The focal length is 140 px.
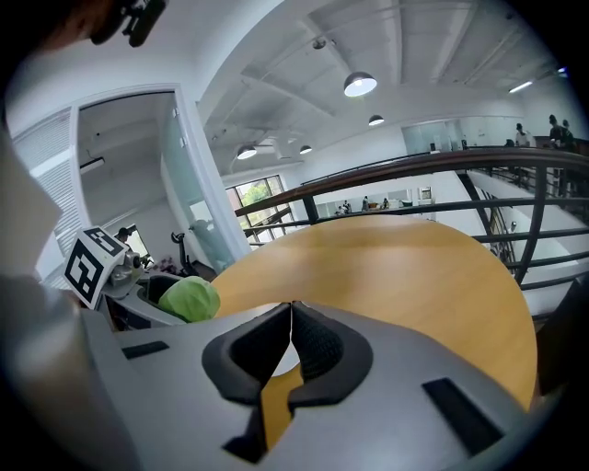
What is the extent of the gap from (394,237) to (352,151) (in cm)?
661.2

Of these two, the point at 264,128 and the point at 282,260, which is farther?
the point at 264,128

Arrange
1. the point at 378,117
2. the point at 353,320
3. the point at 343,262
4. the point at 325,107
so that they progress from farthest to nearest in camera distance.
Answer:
1. the point at 325,107
2. the point at 378,117
3. the point at 343,262
4. the point at 353,320

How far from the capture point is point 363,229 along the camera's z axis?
538 millimetres

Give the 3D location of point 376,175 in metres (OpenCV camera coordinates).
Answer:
(0.379, -0.260, 0.555)

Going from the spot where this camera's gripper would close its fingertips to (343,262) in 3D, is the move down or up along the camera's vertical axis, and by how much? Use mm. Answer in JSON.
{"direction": "down", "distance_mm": 41}

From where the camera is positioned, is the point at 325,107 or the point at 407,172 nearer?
the point at 407,172

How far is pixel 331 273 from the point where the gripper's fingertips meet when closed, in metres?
0.30

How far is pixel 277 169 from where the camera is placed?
19.055 feet

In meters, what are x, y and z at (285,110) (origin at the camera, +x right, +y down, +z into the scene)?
(-0.280, -3.953, 3.664)

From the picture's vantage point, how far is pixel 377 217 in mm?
587

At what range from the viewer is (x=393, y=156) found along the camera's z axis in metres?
4.67

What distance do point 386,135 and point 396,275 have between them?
6851mm

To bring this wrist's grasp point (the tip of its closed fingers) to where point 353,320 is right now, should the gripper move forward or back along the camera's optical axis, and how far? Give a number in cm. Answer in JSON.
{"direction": "back", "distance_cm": 3.8}

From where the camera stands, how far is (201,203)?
3.759ft

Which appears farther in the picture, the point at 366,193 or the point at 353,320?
the point at 366,193

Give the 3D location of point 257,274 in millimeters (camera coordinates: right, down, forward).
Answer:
(-144, 167, 514)

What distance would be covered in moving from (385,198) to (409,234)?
5.94 meters

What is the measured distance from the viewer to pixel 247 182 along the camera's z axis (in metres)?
5.07

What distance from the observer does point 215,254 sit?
1479 millimetres

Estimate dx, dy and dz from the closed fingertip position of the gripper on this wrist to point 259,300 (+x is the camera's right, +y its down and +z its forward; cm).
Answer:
(-9.6, 14.9, 26.7)

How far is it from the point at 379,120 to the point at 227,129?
195.69 inches

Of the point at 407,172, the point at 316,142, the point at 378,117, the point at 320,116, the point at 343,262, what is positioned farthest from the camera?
the point at 316,142

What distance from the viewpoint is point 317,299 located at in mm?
309

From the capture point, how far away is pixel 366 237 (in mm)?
471

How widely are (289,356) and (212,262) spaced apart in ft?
6.32

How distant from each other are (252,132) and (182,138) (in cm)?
400.9
